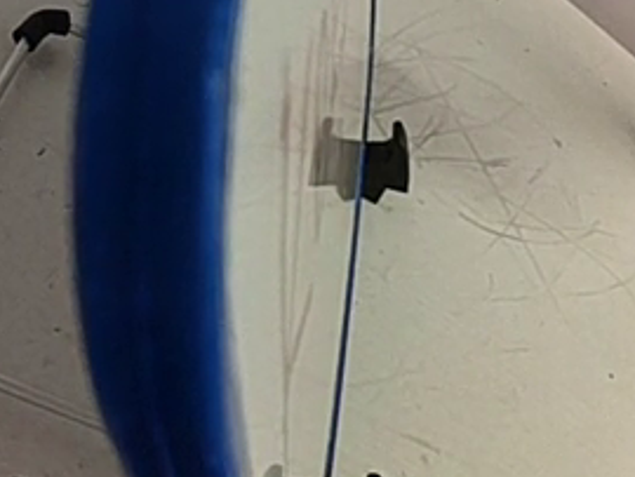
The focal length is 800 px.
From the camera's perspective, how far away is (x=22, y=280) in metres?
0.244

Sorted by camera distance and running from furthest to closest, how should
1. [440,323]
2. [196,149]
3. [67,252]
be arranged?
[440,323], [67,252], [196,149]

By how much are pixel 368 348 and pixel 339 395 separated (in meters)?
0.027

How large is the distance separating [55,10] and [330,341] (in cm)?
17.5

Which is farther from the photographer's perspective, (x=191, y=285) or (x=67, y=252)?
(x=67, y=252)

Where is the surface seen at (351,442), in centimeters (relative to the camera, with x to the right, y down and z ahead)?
(1.2, 7.2, 27.5)

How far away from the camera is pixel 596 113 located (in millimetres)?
531

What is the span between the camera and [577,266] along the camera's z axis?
16.15 inches

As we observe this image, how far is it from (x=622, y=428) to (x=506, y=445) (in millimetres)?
79

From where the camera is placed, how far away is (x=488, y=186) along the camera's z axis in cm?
40.9

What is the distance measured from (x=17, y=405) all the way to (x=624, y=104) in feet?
1.621

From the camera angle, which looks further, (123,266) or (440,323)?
(440,323)

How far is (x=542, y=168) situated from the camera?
0.449 m

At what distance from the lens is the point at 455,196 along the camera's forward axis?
0.389 meters

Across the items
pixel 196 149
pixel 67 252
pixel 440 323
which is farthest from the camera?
pixel 440 323

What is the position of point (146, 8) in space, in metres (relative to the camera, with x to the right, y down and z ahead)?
(-0.008, -0.011, 0.036)

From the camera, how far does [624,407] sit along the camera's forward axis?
0.364m

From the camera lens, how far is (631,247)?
0.451m

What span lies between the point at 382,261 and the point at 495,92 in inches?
7.35

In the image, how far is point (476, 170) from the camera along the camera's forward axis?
413 millimetres

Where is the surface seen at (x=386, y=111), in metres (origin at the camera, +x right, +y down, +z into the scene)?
(0.035, -0.064, 0.400)

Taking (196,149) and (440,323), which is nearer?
(196,149)
